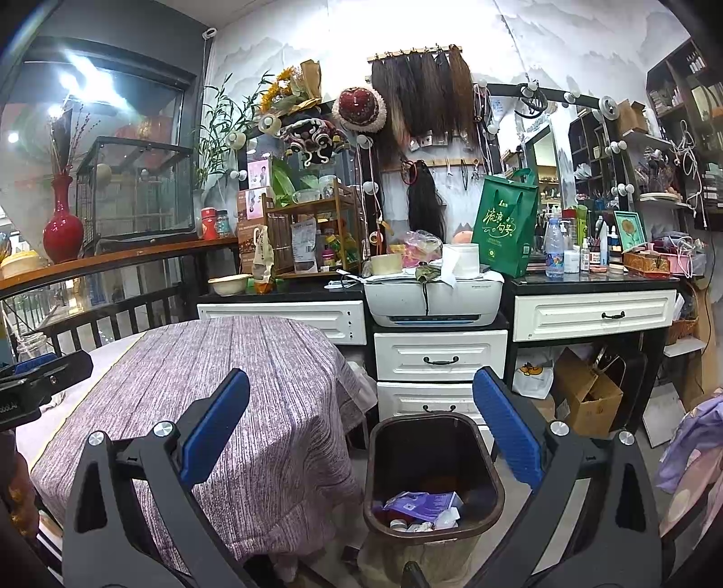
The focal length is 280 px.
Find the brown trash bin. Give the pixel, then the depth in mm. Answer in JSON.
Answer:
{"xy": [429, 443], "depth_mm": 539}

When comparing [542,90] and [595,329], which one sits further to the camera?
[542,90]

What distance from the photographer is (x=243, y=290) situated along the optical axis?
1.097 meters

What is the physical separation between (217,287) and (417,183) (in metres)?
0.945

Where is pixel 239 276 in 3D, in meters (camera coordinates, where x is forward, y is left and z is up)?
(1.134, 0.541, 0.075)

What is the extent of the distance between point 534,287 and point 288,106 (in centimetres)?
134.9

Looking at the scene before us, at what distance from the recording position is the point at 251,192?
4.047 feet

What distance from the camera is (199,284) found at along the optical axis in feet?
5.096

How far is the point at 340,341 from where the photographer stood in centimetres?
93.0

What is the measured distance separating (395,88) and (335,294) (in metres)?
0.970

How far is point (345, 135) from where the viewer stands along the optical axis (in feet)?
3.707

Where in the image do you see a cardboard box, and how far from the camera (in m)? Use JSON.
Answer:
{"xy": [588, 398], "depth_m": 0.793}

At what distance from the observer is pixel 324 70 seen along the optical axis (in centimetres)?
112.9

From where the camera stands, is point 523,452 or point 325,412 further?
point 325,412

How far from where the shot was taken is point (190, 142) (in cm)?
137.8

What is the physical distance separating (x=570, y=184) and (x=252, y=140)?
1681mm

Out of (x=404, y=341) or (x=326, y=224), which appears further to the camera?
(x=326, y=224)

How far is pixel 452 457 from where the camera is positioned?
1.726 feet

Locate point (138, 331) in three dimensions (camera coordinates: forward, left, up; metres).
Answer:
(1.278, 1.370, -0.234)

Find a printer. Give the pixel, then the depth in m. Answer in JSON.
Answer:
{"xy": [434, 298], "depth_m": 0.775}
